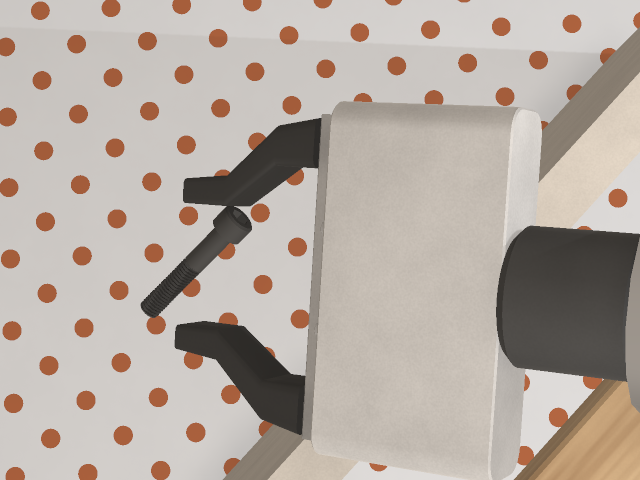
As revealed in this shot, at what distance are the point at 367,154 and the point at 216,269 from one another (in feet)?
2.91

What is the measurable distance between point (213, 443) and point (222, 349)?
85.1 centimetres

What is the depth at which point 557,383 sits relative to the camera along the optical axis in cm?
128.5

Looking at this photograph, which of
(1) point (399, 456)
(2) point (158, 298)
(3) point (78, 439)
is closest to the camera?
(1) point (399, 456)

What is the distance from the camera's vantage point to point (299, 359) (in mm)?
1287

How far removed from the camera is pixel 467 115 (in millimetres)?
403

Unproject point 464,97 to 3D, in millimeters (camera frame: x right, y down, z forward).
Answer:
(147, -145, 1308)

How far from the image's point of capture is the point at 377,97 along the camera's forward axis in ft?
4.29

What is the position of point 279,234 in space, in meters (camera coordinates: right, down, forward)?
(-0.041, -0.006, 1.297)

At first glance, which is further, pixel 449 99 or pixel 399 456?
pixel 449 99

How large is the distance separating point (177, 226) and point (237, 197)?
85.8cm

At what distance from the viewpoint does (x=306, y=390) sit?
0.43m

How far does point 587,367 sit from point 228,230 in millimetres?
137

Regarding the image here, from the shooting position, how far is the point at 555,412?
1.28 metres

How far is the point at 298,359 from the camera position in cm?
128.7

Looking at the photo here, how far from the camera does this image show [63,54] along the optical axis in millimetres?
1312

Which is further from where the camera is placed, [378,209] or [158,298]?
[158,298]

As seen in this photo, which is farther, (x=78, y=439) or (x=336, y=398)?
(x=78, y=439)

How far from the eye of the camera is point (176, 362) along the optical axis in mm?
1287

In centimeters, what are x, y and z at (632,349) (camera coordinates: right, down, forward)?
(8.9, 3.1, 36.5)

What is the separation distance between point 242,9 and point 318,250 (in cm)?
91.9

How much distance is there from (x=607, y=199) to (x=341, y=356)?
0.93m

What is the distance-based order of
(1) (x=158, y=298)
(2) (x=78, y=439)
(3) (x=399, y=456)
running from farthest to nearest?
(2) (x=78, y=439) > (1) (x=158, y=298) > (3) (x=399, y=456)
